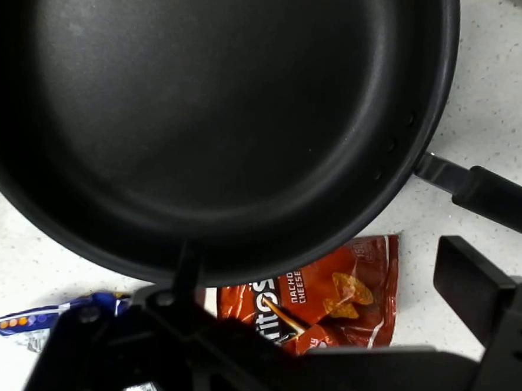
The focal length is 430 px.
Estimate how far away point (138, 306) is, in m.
0.114
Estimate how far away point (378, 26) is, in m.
0.278
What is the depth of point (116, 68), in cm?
28.5
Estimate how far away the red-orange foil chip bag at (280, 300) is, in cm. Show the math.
True size ~ 14.0 cm
Edges: (217, 307), (397, 289)
Apparent size = sqrt((397 - 217)**2 + (307 - 289)**2) = 181 px
Distance = focal length * true size / apparent size = 430 * 14.0 / 181 = 33.3 cm
